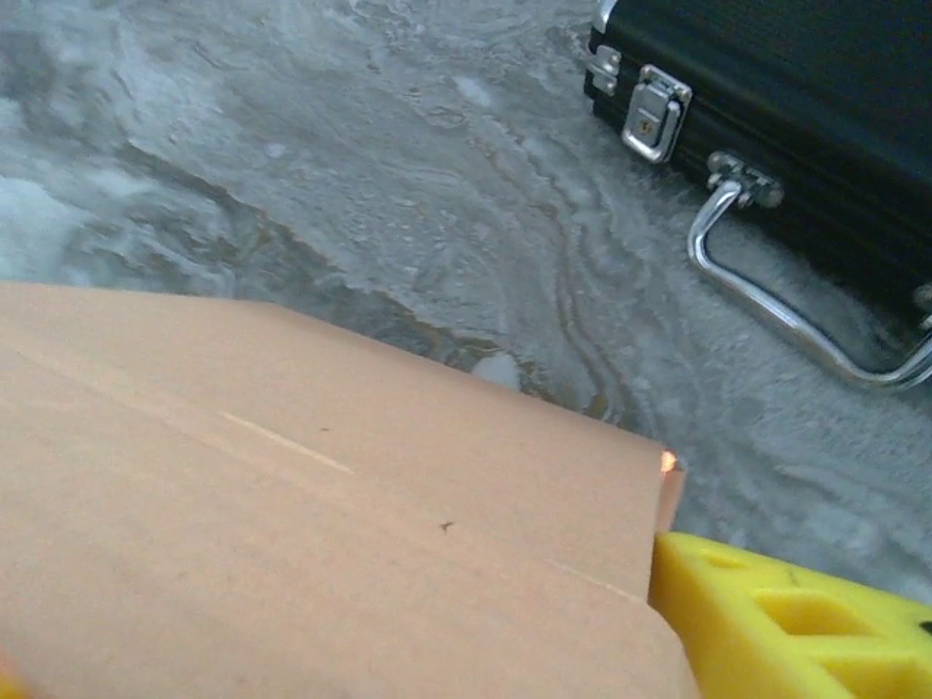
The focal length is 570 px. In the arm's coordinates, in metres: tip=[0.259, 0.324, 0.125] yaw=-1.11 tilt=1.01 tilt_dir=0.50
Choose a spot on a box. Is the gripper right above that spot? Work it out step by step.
Box: pixel (293, 510)
Where the gripper would land: (474, 565)
Offset right in the picture ≈ -0.022 m
Offset up in the picture ≈ 0.002 m
Picture right, in the arm's axes = (cos(yaw), sin(yaw)) = (cos(-1.11), sin(-1.11)) = (0.445, -0.896)
Picture up, in the arm's axes = (-sin(yaw), cos(yaw)) = (0.896, 0.445)
Move = offset right × picture right + offset up × picture up = -0.022 × (0.445, -0.896) + 0.002 × (0.896, 0.445) = (-0.008, 0.021) m
Target = tip + move = (0.259, 0.324) + (-0.008, 0.021) = (0.251, 0.345) m
Length of the move = √((-0.008)² + 0.021²) = 0.022 m
Lined up (within 0.02 m)? 0.022 ≥ 0.02, so no
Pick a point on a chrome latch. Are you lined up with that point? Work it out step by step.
Chrome latch: pixel (654, 115)
Where the gripper would land: (474, 565)
Offset right in the picture ≈ 0.079 m
Offset up in the picture ≈ 0.201 m
Picture right, in the arm's axes = (cos(yaw), sin(yaw)) = (cos(-1.11), sin(-1.11)) = (0.445, -0.896)
Picture up, in the arm's axes = (-sin(yaw), cos(yaw)) = (0.896, 0.445)
Move = offset right × picture right + offset up × picture up = 0.079 × (0.445, -0.896) + 0.201 × (0.896, 0.445) = (0.215, 0.019) m
Target = tip + move = (0.259, 0.324) + (0.215, 0.019) = (0.474, 0.343) m
Length of the move = √(0.215² + 0.019²) = 0.216 m
Lined up (within 0.02 m)? 0.216 ≥ 0.02, so no
